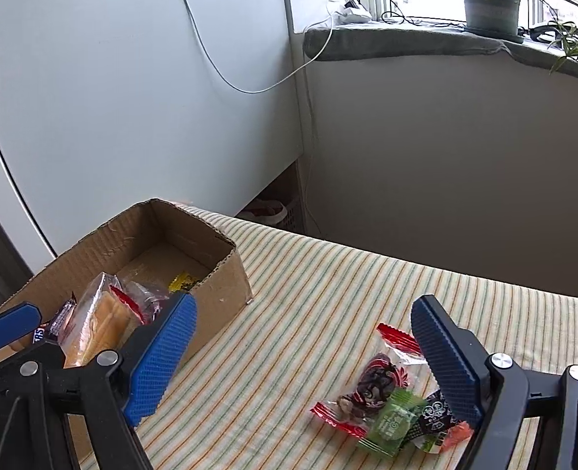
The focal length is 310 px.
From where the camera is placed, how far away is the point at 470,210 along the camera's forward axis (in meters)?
0.623

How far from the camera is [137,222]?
32.8cm

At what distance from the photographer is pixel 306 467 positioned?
16.0cm

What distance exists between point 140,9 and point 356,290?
1.470ft

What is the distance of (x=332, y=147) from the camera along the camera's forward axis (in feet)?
2.412

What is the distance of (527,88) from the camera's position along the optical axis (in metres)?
0.395

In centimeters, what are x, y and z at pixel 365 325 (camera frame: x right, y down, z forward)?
(6.3, 7.5, 24.0)

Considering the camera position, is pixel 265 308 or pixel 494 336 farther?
pixel 265 308

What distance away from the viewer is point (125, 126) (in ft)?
1.171

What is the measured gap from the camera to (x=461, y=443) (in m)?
0.148

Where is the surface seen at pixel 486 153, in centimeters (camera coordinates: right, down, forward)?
(41.2, -16.5, 52.5)

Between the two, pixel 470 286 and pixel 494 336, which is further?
pixel 470 286

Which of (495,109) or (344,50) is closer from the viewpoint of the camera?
(495,109)

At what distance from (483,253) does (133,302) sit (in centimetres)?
77.0

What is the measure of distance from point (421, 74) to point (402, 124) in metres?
0.122

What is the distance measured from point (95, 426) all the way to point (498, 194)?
2.407 ft

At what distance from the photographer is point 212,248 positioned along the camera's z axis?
287 millimetres

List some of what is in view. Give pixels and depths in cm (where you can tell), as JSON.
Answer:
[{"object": "bagged bread slice", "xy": [102, 327], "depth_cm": 19.8}, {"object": "white cabinet panel", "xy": [127, 75], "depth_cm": 32.9}, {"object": "cardboard box", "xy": [221, 292], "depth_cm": 23.8}, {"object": "green candy", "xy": [394, 421], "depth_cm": 15.4}, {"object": "potted plant", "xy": [493, 0], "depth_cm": 36.3}, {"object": "red-edged clear packet", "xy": [374, 382]}]
